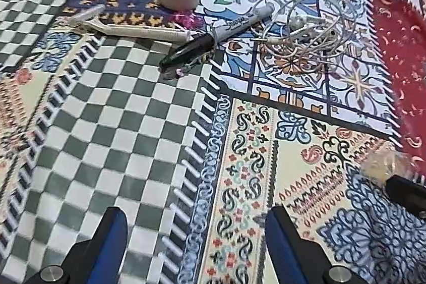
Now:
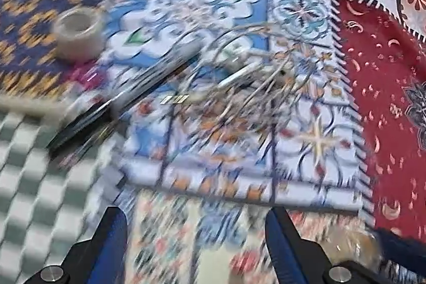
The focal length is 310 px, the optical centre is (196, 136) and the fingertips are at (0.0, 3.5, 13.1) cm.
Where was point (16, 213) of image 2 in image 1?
[131, 108]
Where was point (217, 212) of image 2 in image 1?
[289, 119]
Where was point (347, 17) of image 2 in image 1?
[379, 5]
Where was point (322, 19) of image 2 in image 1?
[360, 4]
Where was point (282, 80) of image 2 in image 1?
[332, 38]
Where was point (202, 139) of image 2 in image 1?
[277, 70]
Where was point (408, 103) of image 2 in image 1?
out of view
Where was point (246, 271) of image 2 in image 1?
[312, 161]
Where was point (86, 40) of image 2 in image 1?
out of view
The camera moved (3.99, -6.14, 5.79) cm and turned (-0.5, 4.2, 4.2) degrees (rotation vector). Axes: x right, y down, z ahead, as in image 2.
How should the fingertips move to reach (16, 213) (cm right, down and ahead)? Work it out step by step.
Match in image 1: (131, 108)
Lens distortion: too large to triangulate
Depth ≈ 14.9 cm
Right of the camera ≈ -10.1 cm
Down from the camera ≈ 4.3 cm
From the fingertips = (right, down, depth) - fingertips = (-10.1, 4.3, 14.9) - (0.0, 3.5, 13.1) = (-10.1, 0.8, 1.8) cm
Would closing now pinch that exact spot? no
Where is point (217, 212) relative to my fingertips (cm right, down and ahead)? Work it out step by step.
Match in image 1: (289, 119)
Lens distortion: small
Without the rotation = (289, 119) rotated by (0.5, -4.2, -4.2) degrees = (263, 111)
Disparity in y = 111 - 212 = -101 px
Pixels from centre = 111 - 136 = -25 px
Depth = (focal length · move down - pixels from centre · move ahead) / disparity = (310 · (-6.14) - (-25) · 5.79) / (-101) = (-1903.4 - (-144.75)) / (-101) = -1758.65 / (-101) = 17.4 cm
Right of the camera = (x - centre x) · depth / focal length = (217 - 196) · 17.4 / 310 = 1.2 cm
Down from the camera = (y - centre y) · depth / focal length = (212 - 136) · 17.4 / 310 = 4.3 cm
From the fingertips = (right, down, depth) - fingertips = (1.2, 4.3, 17.4) - (0.0, 3.5, 13.1) = (1.2, 0.8, 4.3) cm
Would closing now pinch that exact spot? no
